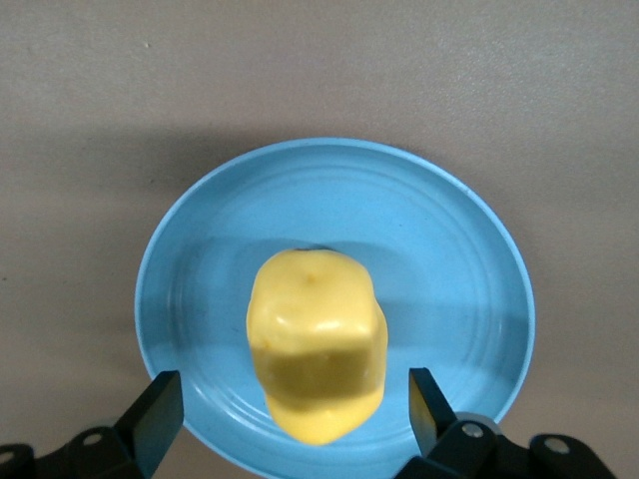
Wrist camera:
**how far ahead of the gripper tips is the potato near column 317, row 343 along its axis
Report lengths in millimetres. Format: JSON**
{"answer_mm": 5}

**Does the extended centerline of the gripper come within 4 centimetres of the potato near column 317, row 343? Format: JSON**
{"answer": true}

